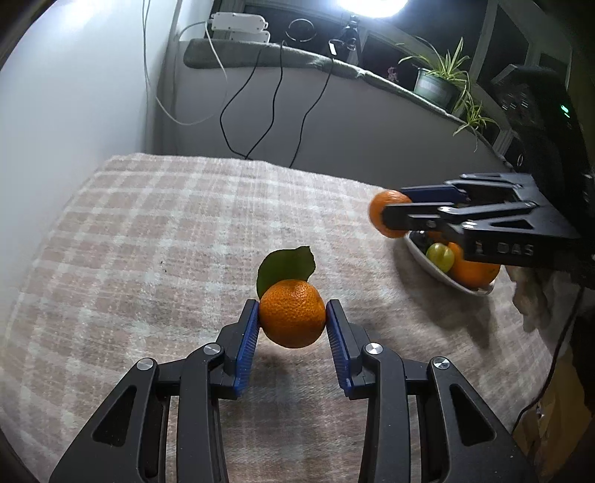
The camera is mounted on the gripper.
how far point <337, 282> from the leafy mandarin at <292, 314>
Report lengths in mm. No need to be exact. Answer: 98 mm
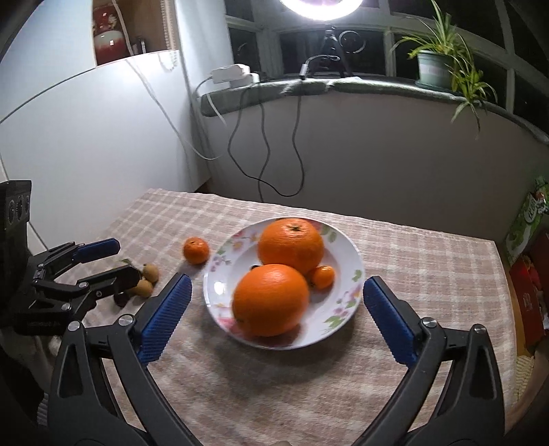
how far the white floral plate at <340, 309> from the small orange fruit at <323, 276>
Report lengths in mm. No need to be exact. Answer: 44 mm
